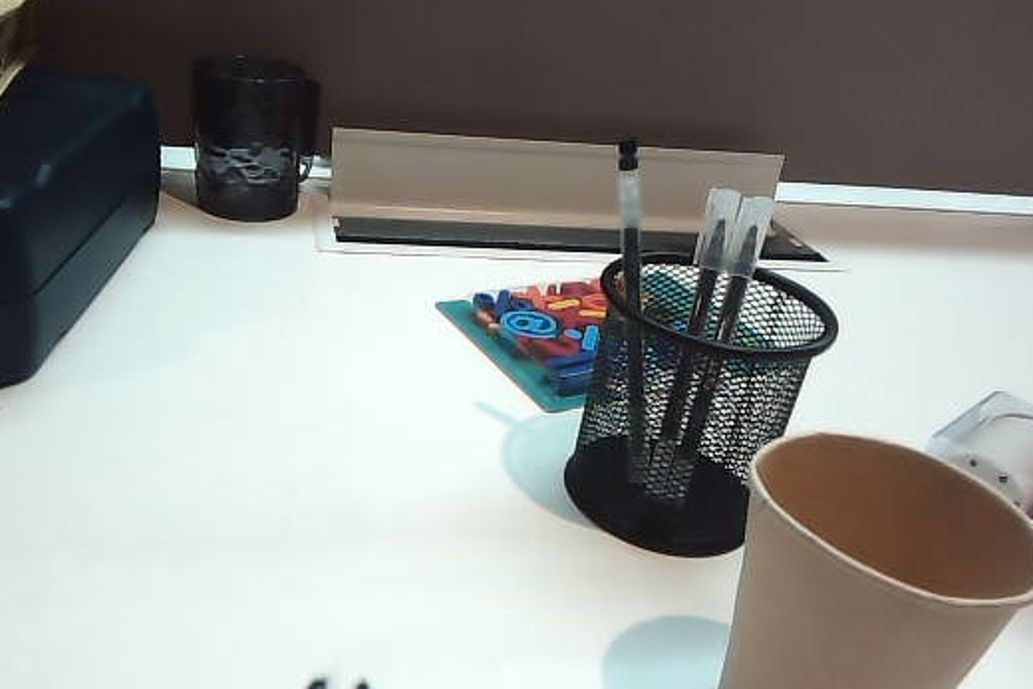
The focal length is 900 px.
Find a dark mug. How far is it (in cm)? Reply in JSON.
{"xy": [251, 139], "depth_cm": 61.9}
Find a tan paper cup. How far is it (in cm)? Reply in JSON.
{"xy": [875, 616], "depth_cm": 22.7}
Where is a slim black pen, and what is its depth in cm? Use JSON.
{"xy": [630, 217], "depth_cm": 36.4}
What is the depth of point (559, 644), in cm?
31.7
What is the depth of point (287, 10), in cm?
65.7
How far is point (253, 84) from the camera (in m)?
0.602
